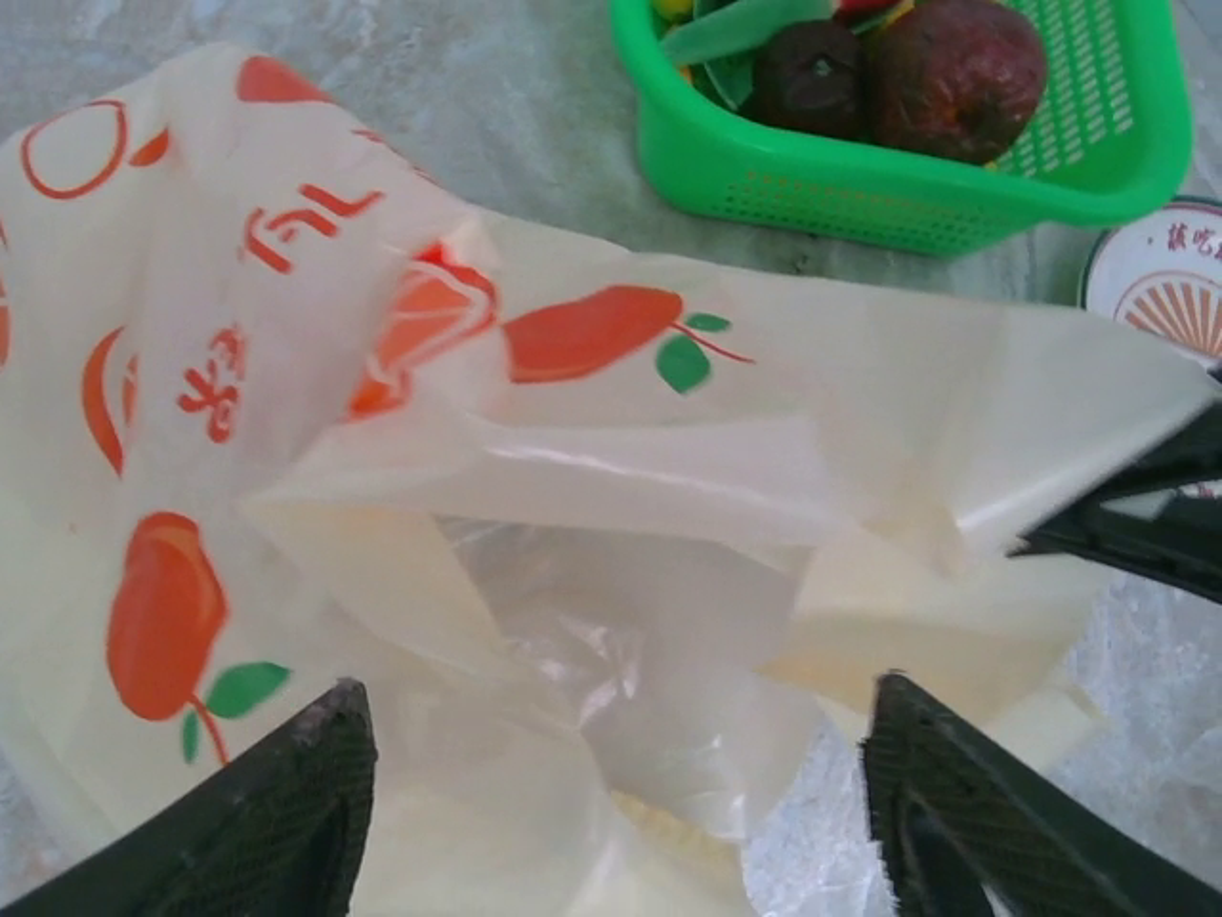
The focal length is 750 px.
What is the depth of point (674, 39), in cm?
35.5
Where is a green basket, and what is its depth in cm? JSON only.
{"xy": [1100, 157], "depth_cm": 35.0}
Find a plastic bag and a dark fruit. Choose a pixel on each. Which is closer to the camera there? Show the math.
Plastic bag: pixel (613, 507), depth ≈ 12.8 cm
Dark fruit: pixel (957, 85), depth ≈ 31.1 cm
Compare the depths: 12.8 < 31.1
Closer to the camera: plastic bag
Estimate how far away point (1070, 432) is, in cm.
12.9
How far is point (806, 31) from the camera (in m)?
0.339
